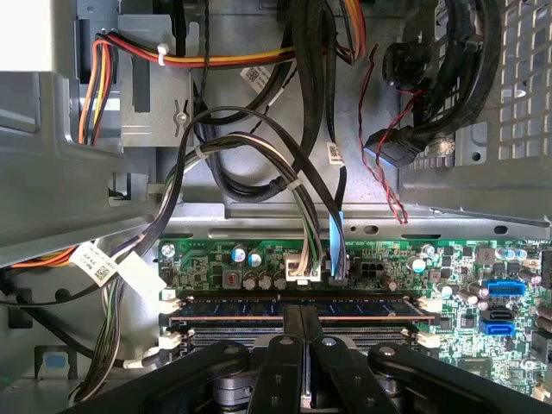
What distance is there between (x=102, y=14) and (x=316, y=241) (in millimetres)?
182

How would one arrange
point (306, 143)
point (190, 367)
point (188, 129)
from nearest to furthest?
point (190, 367)
point (188, 129)
point (306, 143)

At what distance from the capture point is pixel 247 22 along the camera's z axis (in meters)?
0.207

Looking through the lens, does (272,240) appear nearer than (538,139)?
No

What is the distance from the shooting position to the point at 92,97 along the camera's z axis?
18.3 centimetres

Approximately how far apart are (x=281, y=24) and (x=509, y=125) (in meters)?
0.148

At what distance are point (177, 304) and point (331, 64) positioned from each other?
0.542ft

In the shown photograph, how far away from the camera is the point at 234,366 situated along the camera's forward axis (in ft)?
0.329

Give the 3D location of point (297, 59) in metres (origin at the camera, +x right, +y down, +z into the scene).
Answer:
(0.009, -0.063, 0.142)

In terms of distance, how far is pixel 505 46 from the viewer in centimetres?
11.5

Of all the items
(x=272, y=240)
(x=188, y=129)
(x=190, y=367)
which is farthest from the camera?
(x=272, y=240)

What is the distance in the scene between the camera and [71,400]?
0.197m

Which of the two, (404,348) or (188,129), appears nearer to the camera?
(404,348)

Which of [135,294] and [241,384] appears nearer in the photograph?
[241,384]

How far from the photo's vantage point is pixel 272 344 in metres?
0.110

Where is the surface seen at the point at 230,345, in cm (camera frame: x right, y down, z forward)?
(-1.5, 4.3, 10.9)

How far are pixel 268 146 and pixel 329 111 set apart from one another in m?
0.075

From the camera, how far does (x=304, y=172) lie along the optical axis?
0.161 metres

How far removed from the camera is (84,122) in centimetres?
18.8

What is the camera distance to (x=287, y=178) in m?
0.147

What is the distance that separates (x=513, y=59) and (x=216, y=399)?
0.143m

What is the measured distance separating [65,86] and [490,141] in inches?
5.89

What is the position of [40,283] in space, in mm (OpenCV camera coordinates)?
(-149, 46, 214)
